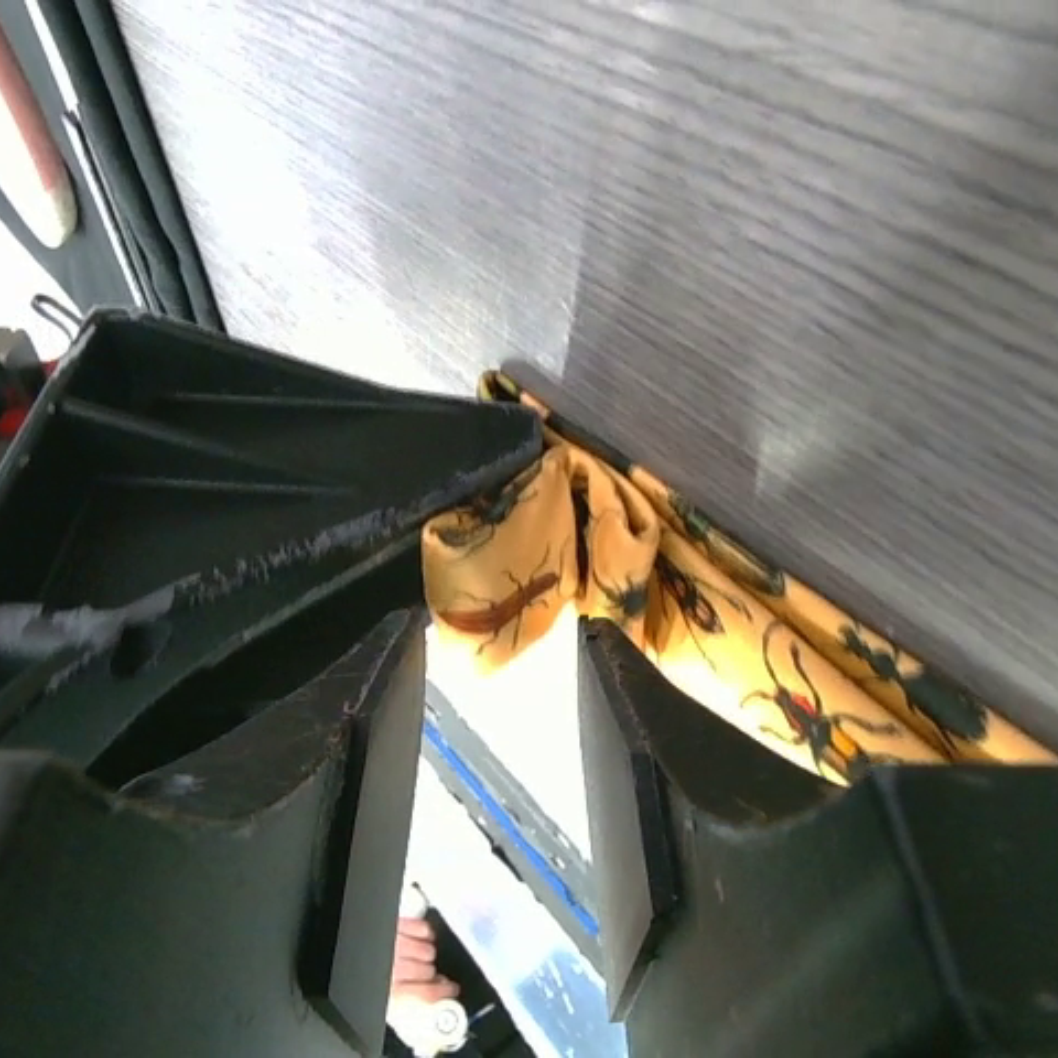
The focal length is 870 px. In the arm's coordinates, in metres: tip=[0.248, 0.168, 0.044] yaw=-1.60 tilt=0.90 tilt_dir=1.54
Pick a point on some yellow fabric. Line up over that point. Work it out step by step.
Yellow fabric: at (589, 534)
Where the gripper would land: (586, 572)
Error right in the image ~ -0.003 m
Error up in the image ~ 0.006 m
Image right, in the arm's axes = (cos(yaw), sin(yaw)) = (cos(-1.60), sin(-1.60)) = (-0.029, -1.000)
Image up, in the arm's axes = (-sin(yaw), cos(yaw)) = (1.000, -0.029)
Move = error right * image right + error up * image up = -0.003 * (-0.029, -1.000) + 0.006 * (1.000, -0.029) = (0.006, 0.003) m
New position = tip + move = (0.248, 0.168) + (0.006, 0.003) = (0.254, 0.171) m
Length of the move = sqrt(0.006**2 + 0.003**2) = 0.007 m
Already lined up (within 0.02 m)? 0.007 < 0.02, so yes
